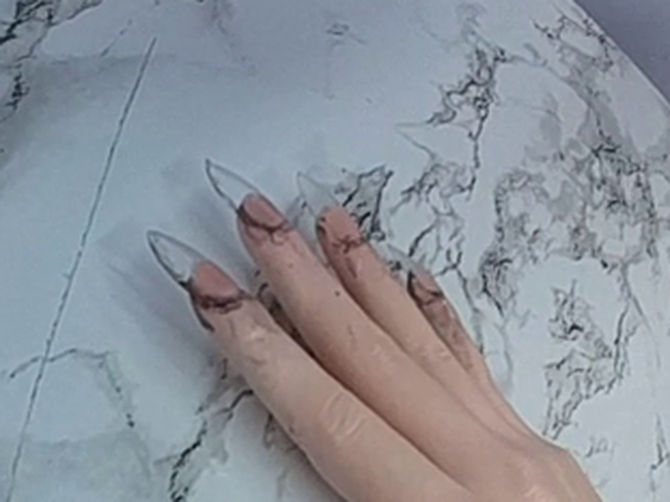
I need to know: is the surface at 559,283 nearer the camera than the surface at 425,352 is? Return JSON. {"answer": false}
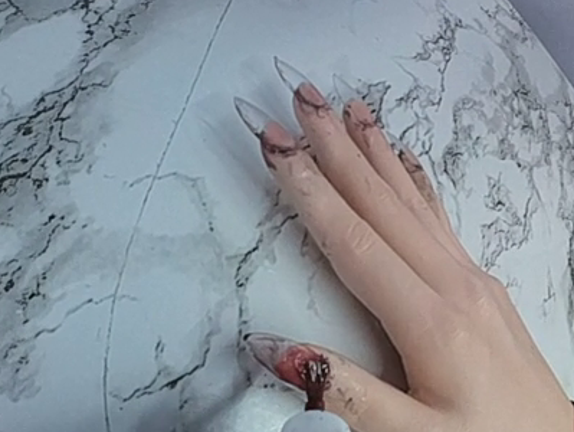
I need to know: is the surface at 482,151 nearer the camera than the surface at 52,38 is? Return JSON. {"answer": false}
